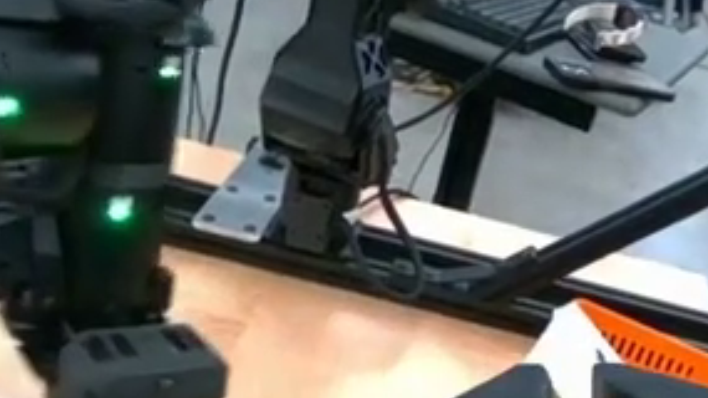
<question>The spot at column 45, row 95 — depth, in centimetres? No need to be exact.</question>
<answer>about 30 cm</answer>
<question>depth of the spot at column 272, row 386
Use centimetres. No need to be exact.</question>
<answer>about 50 cm</answer>
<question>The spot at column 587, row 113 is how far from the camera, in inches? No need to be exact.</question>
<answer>about 39 in</answer>
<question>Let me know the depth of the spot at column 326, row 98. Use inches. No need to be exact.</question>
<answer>about 22 in</answer>
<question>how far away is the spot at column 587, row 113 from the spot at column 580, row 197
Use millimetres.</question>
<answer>about 1700 mm</answer>
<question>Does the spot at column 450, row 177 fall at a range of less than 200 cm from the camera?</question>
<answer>yes</answer>
